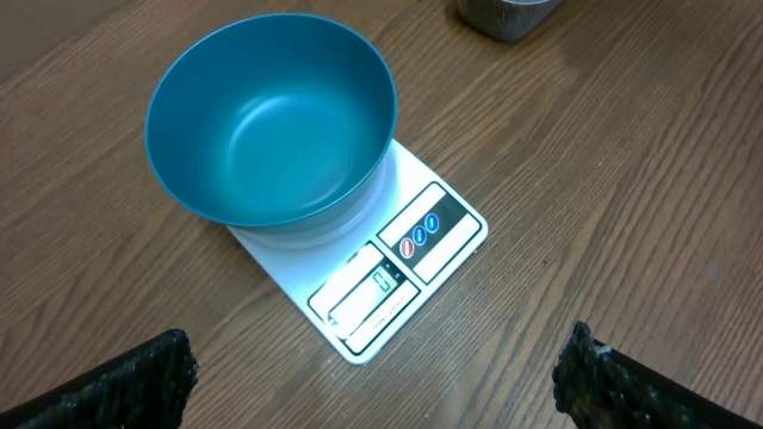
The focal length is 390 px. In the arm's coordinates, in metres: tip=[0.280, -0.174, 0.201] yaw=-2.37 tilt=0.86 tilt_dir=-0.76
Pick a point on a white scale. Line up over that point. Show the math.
White scale: at (444, 227)
Spot straight below the gripper: (393, 372)
Error right in the picture ~ 0.041 m
Error up in the picture ~ 0.108 m
Picture right, in the arm's axes = (cos(yaw), sin(yaw)) = (cos(-2.37), sin(-2.37)) = (-0.717, -0.697)
Picture up, in the arm's axes = (-sin(yaw), cos(yaw)) = (0.697, -0.717)
Move = error right * picture right + error up * picture up = 0.041 * (-0.717, -0.697) + 0.108 * (0.697, -0.717) = (0.046, -0.106) m
Target = tip + move = (0.280, -0.174) + (0.046, -0.106) = (0.326, -0.280) m
Distance to move = sqrt(0.046**2 + (-0.106)**2) = 0.116 m
Lined up before the move (within 0.02 m)? 0.116 >= 0.02, so no
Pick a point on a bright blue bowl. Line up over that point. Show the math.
Bright blue bowl: at (272, 119)
Spot straight below the gripper: (393, 372)
Error right in the picture ~ -0.100 m
Error up in the picture ~ 0.195 m
Picture right, in the arm's axes = (cos(yaw), sin(yaw)) = (cos(-2.37), sin(-2.37)) = (-0.717, -0.697)
Picture up, in the arm's axes = (-sin(yaw), cos(yaw)) = (0.697, -0.717)
Move = error right * picture right + error up * picture up = -0.100 * (-0.717, -0.697) + 0.195 * (0.697, -0.717) = (0.208, -0.070) m
Target = tip + move = (0.280, -0.174) + (0.208, -0.070) = (0.488, -0.244) m
Distance to move = sqrt(0.208**2 + (-0.070)**2) = 0.219 m
Lined up before the move (within 0.02 m)? 0.219 >= 0.02, so no
